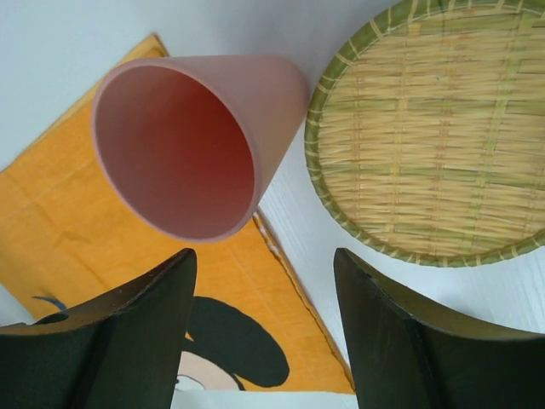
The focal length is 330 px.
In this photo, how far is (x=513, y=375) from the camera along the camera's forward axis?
0.046 metres

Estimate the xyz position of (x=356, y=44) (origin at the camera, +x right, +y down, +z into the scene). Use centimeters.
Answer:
(4.9, -9.5, 19.3)

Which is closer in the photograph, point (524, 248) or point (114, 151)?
point (114, 151)

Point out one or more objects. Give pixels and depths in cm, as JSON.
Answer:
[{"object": "pink cup", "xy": [184, 158], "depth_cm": 19.7}, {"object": "round woven plate", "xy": [434, 135], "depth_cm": 21.3}]

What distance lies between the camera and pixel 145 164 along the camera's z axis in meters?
0.176

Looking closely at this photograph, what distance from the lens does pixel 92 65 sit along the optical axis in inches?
11.42

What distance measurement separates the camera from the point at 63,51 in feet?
0.964

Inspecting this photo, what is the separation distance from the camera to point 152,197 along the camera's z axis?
0.175 m

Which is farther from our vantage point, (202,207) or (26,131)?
(26,131)

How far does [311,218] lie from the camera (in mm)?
288

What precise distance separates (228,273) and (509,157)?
0.266m

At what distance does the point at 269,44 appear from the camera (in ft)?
0.749

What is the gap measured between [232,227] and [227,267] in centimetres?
20.9

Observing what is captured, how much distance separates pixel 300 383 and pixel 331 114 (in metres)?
0.343

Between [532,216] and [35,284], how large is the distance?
657mm

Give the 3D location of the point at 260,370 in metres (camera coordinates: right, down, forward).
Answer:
(-0.016, 0.212, 0.433)

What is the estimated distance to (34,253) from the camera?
489mm

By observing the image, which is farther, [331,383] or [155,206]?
[331,383]
